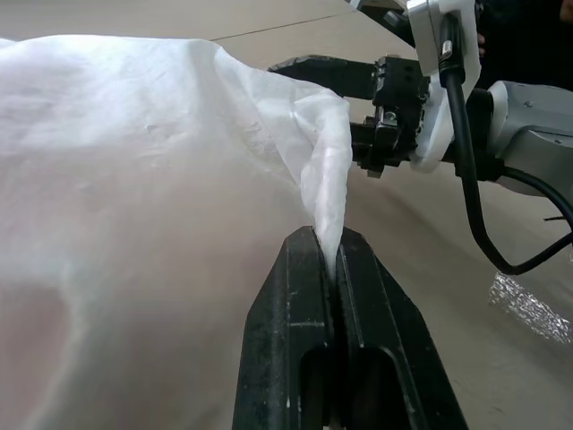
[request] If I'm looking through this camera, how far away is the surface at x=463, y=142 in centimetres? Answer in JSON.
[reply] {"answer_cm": 15}
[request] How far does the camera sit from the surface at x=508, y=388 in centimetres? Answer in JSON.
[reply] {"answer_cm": 19}
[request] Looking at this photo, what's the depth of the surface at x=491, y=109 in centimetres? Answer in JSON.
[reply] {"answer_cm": 19}
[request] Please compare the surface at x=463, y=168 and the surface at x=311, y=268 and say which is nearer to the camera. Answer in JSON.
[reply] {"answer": "surface at x=311, y=268"}
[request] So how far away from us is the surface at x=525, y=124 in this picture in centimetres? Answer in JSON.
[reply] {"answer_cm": 18}
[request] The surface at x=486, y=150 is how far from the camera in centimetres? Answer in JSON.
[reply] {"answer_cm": 19}
